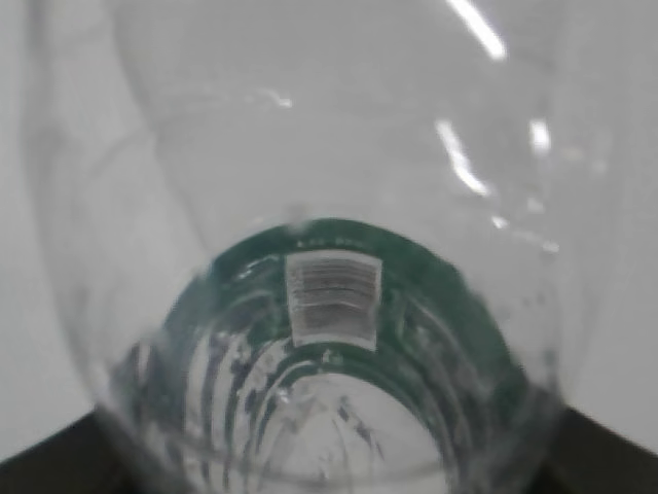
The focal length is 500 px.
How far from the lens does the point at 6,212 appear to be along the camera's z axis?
27.1 centimetres

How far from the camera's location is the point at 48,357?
0.27m

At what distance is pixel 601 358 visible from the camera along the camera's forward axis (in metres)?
0.26

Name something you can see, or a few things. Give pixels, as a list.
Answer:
- bottle (330, 206)

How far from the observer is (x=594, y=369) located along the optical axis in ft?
0.84

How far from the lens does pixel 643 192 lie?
254 mm
